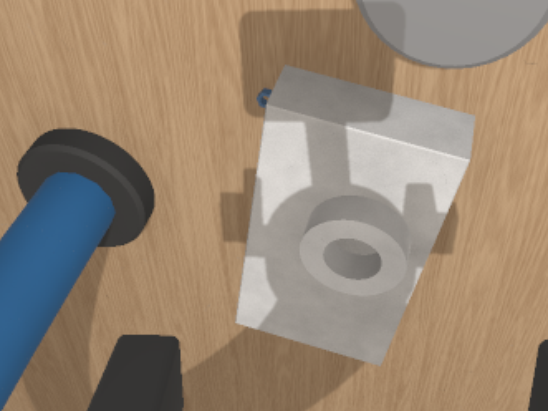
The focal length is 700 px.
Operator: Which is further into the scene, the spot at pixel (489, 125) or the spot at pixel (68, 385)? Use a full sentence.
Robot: Comparing how far the spot at pixel (489, 125) and the spot at pixel (68, 385) are from the camera, the farther is the spot at pixel (68, 385).
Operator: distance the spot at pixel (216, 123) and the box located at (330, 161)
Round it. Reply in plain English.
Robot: Straight-line distance, the spot at pixel (216, 123) to the box located at (330, 161): 9 cm.
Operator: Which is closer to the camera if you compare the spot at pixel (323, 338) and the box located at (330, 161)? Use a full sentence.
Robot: Between the box located at (330, 161) and the spot at pixel (323, 338), the nearer to the camera turns out to be the box located at (330, 161).
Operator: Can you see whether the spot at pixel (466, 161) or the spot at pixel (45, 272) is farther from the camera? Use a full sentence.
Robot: Comparing the spot at pixel (466, 161) with the spot at pixel (45, 272), the object at greater depth is the spot at pixel (45, 272).
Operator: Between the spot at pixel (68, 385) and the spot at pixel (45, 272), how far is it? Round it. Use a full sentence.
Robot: As the crow flies, the spot at pixel (45, 272) to the spot at pixel (68, 385) is 34 cm.
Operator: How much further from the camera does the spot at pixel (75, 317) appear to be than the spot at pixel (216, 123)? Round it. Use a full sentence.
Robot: The spot at pixel (75, 317) sits deeper in the scene than the spot at pixel (216, 123), by 19 cm.
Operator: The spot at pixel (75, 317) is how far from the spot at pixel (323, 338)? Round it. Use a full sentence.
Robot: The distance separating the spot at pixel (323, 338) and the spot at pixel (75, 317) is roughly 25 cm.
